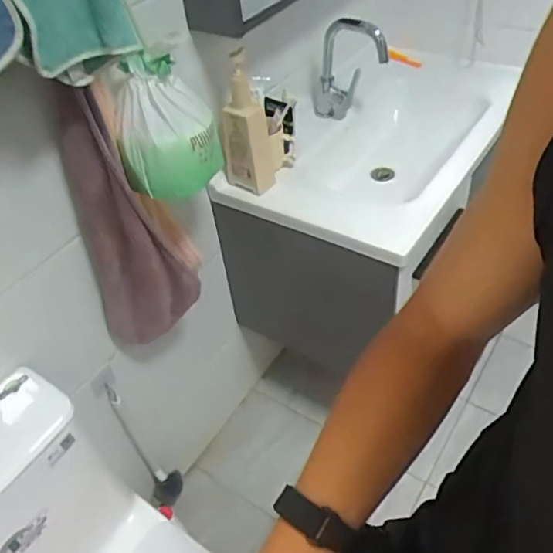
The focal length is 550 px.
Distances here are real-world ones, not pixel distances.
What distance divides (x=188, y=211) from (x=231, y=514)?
909mm

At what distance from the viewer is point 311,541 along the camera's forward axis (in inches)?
15.95

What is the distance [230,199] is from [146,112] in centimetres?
38.6

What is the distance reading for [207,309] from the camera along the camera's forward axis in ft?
4.79

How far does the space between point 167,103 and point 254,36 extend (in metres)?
0.25

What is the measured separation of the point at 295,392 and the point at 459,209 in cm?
83.5

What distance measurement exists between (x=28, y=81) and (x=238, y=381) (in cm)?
116.6

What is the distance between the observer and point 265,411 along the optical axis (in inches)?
65.65

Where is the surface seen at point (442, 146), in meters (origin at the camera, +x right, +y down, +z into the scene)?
(0.496, -0.388, 1.637)

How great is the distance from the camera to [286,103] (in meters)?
1.17

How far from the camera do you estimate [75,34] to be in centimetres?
67.1

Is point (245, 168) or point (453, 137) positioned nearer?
point (245, 168)

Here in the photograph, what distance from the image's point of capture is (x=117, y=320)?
109.4 cm

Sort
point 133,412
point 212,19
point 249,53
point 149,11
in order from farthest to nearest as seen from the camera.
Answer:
point 133,412
point 249,53
point 212,19
point 149,11

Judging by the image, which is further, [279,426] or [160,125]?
[279,426]

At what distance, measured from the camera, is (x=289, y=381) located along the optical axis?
1.87 m

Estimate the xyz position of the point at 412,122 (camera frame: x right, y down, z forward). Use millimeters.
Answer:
(389, -440, 1568)

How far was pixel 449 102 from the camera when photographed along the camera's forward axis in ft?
5.36

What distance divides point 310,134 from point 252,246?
30.5 cm

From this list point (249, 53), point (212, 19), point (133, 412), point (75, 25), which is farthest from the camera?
point (133, 412)

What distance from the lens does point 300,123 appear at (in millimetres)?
1249

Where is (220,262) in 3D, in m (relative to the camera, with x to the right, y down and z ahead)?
(-0.141, -0.036, 1.382)
